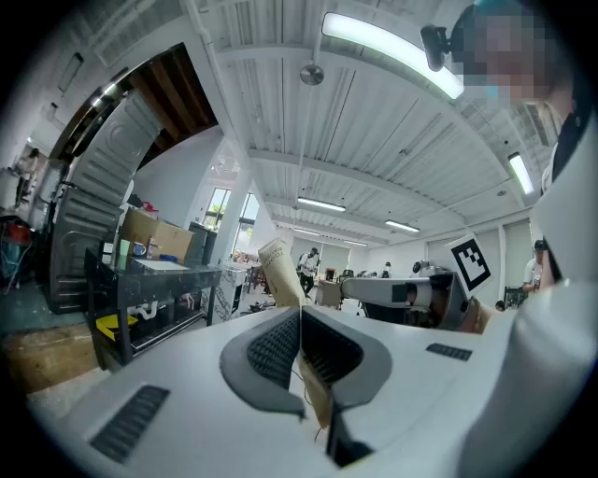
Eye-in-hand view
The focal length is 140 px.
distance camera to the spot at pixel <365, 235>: 502 centimeters
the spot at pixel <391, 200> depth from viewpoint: 290 centimeters
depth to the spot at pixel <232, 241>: 241 centimeters
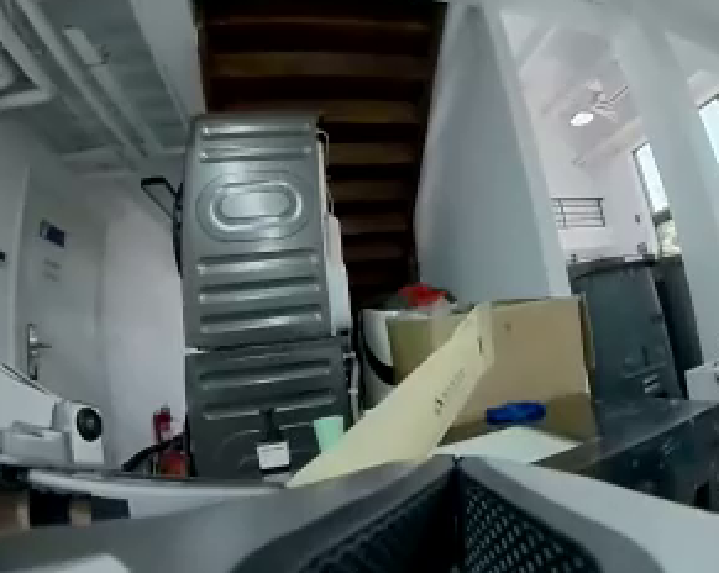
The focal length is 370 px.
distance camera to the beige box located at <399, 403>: 18 centimeters
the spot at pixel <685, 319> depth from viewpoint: 144 centimeters
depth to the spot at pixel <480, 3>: 148 centimeters
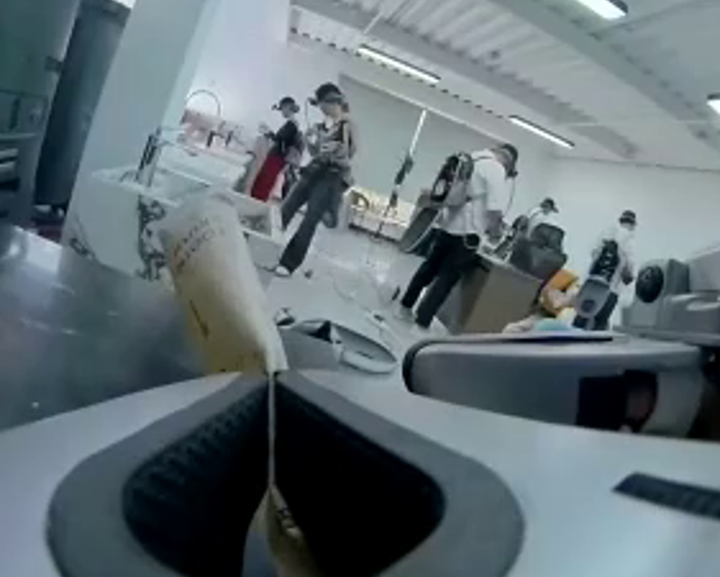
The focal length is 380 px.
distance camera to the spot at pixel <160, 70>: 95 centimeters
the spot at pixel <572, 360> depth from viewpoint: 13 centimeters
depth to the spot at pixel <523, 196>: 469 centimeters
